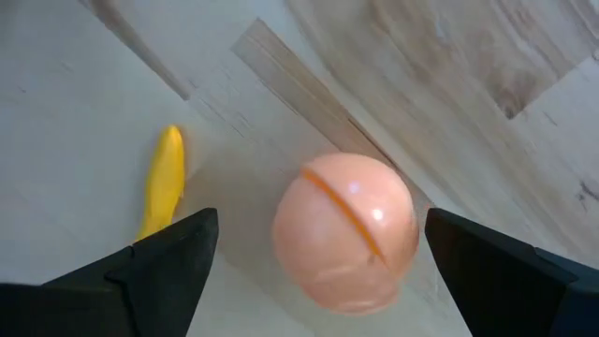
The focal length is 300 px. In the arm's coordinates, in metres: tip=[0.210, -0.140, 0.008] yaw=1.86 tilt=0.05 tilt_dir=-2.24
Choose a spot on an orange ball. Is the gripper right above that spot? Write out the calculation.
Orange ball: pixel (345, 232)
Where the gripper would land: (330, 224)
Offset right in the picture ≈ 0.004 m
Offset up in the picture ≈ 0.005 m (as if seen from straight overhead; perspective puts the point's pixel below the landing spot)
Picture right, in the arm's axes = (cos(yaw), sin(yaw)) = (cos(1.86), sin(1.86)) = (-0.285, 0.958)
Picture up, in the arm's axes = (-sin(yaw), cos(yaw)) = (-0.958, -0.285)
Move = offset right × picture right + offset up × picture up = 0.004 × (-0.285, 0.958) + 0.005 × (-0.958, -0.285) = (-0.006, 0.002) m
Goal = tip + move = (0.210, -0.140) + (-0.006, 0.002) = (0.204, -0.138) m
Length of the move = √((-0.006)² + 0.002²) = 0.006 m
Lined up (within 0.02 m)? 0.006 < 0.02, so yes
